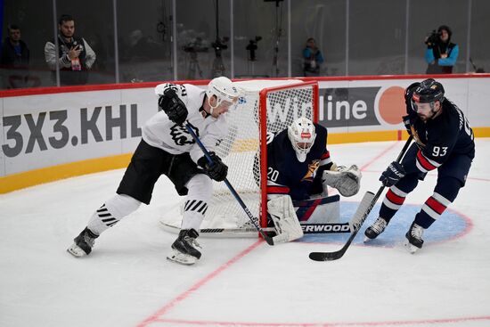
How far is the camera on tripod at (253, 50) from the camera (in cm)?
1887.5
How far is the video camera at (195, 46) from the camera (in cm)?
1801.6
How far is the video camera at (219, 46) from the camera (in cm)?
1839.1
